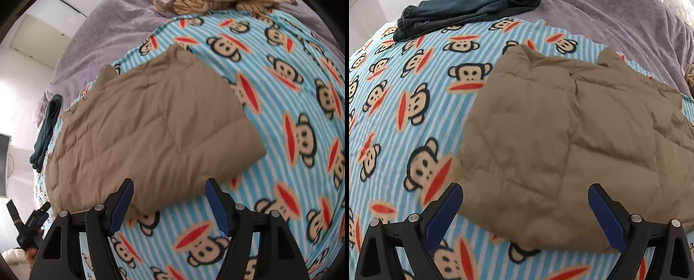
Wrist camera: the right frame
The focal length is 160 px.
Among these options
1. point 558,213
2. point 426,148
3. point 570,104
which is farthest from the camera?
point 426,148

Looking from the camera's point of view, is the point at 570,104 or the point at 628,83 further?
the point at 628,83

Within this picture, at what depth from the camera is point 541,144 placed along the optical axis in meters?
0.146

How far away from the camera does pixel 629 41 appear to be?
37.1 centimetres

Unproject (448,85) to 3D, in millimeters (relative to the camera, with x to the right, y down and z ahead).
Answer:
(-116, -86, 223)

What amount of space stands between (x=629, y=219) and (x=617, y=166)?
0.084 metres

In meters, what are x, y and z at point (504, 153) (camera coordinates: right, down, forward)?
(-0.016, 0.013, 0.148)

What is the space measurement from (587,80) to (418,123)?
248mm

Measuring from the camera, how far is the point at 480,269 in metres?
0.142

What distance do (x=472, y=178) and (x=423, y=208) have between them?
0.097 meters

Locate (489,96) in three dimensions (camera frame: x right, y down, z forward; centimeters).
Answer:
(-3.4, -4.7, 16.4)

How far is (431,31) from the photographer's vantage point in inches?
11.34

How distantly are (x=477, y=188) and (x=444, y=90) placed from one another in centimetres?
16.7

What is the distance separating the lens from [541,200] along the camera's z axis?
137mm

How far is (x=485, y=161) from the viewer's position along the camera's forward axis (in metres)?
0.147

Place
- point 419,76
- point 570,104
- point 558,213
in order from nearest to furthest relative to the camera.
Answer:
point 558,213, point 570,104, point 419,76

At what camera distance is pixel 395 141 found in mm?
185

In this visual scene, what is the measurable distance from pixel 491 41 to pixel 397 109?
0.224 metres

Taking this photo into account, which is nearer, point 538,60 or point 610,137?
point 610,137

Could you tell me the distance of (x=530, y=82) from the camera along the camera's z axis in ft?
0.578

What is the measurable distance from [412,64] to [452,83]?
13.2cm

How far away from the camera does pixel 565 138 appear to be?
0.146 metres

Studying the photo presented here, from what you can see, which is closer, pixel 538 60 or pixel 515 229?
pixel 515 229
